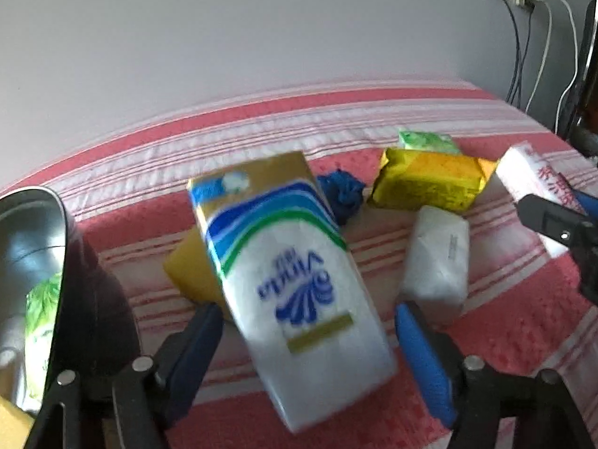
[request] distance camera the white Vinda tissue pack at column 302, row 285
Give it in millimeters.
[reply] 97 millimeters
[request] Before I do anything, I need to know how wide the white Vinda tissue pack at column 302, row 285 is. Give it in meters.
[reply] 0.048 meters
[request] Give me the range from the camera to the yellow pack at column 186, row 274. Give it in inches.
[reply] 4.9 inches
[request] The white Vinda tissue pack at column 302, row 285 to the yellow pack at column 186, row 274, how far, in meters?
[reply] 0.060 meters
